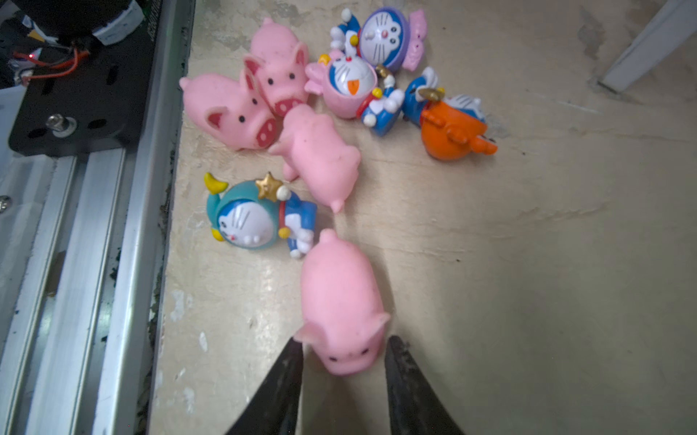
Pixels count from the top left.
Operator: If the robot clears objects from right to left in the image, which does it pick first, the shiny pink plastic pig at (345,316) or the glossy pink pig at (226,107)?
A. the glossy pink pig B. the shiny pink plastic pig
Robot: B
Operator: To grab the glossy pink pig at (226,107), should the gripper move toward the right or left side of the image?
A. right B. left
Robot: B
Operator: If the robot must leave behind whichever item appears nearer the top of the photo, which of the shiny pink plastic pig at (345,316) or the glossy pink pig at (226,107) does it take?
A. the shiny pink plastic pig B. the glossy pink pig
Robot: A
Operator: Scrolling through this picture from its upper end, which of the blue figurine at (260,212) or the shiny pink plastic pig at (345,316) do you come across first?
A. the shiny pink plastic pig B. the blue figurine
Robot: B
Operator: Compared with the blue figurine, does the glossy pink pig at (226,107) have more room between it and the photo's bottom edge?
A. yes B. no
Robot: A
